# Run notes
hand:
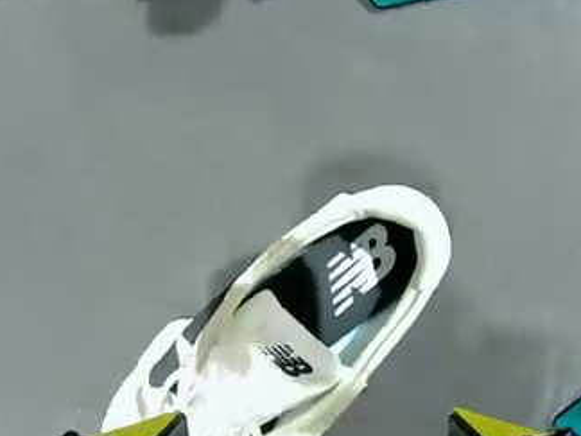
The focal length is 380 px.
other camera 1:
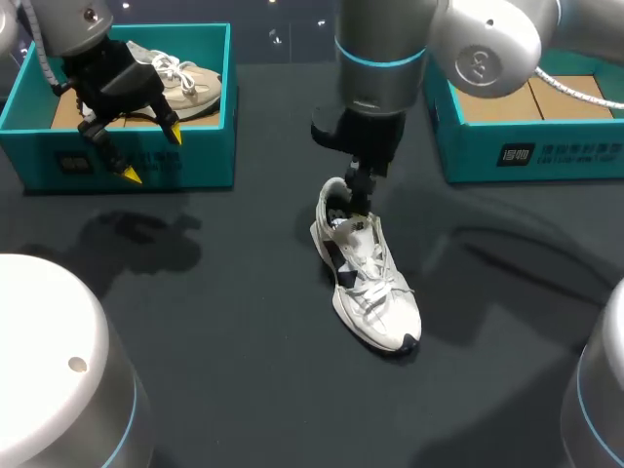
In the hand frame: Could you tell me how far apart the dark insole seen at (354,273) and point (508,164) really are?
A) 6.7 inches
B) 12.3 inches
A) 6.7 inches

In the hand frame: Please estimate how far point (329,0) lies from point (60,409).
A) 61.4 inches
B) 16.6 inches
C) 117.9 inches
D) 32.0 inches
B) 16.6 inches

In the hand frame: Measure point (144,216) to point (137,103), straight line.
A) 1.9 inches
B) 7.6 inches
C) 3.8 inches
C) 3.8 inches

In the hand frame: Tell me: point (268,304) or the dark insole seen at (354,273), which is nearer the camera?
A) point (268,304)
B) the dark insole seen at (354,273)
A) point (268,304)

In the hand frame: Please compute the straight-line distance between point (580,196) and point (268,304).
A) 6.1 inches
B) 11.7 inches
B) 11.7 inches

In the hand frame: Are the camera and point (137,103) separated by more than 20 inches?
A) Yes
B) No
B) No

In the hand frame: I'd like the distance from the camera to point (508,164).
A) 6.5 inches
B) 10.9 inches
B) 10.9 inches

